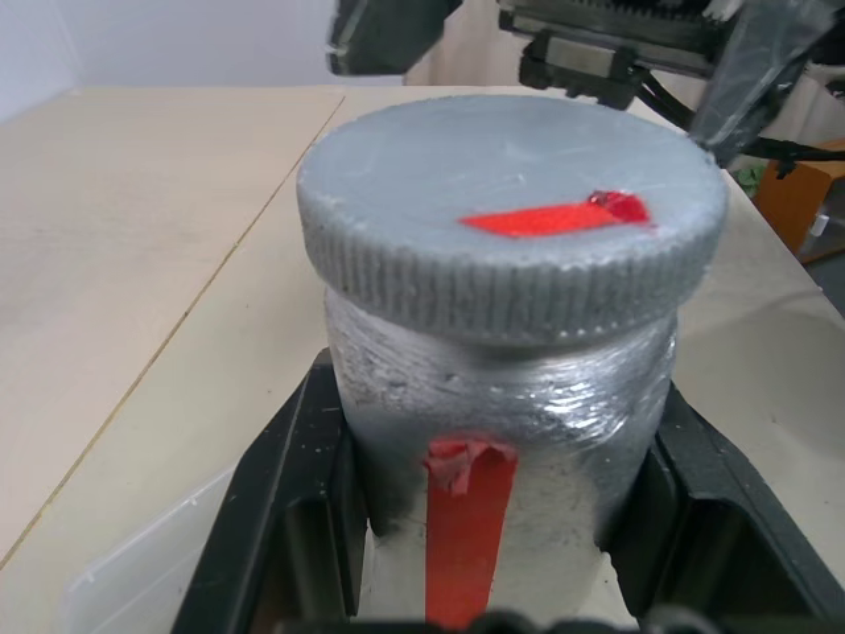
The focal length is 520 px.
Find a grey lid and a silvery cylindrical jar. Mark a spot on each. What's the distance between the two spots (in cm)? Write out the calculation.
Grey lid: at (388, 185), depth ~ 5.7 cm
Silvery cylindrical jar: at (544, 369), depth ~ 5.3 cm
Offset in the image plane ~ 2.5 cm
Depth offset = 5.7 - 5.3 = 0.4 cm
Distance = sqrt(offset in the image plane**2 + depth offset**2) = sqrt(2.5**2 + 0.4**2) = 2.5 cm
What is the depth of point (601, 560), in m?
0.076
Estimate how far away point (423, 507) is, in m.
0.065
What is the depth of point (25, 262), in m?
0.381
